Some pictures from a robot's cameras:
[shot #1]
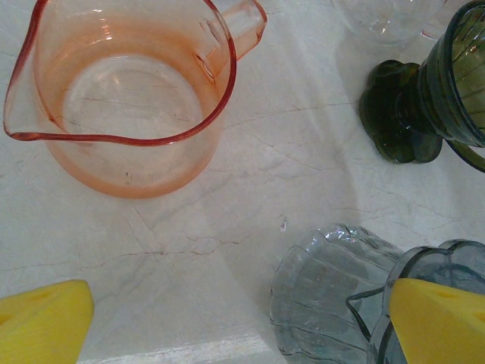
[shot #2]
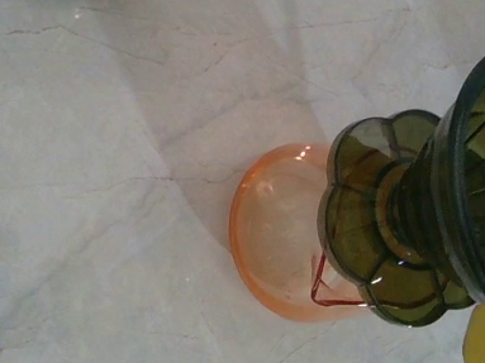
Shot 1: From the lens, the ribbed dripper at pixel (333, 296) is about 160 mm away.
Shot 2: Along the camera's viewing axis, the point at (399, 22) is 375 mm out.
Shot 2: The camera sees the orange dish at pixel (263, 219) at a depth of 300 mm.
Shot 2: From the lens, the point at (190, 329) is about 272 mm away.
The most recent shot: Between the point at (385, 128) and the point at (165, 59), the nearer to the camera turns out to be the point at (385, 128).
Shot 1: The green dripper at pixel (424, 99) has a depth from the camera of 205 mm.
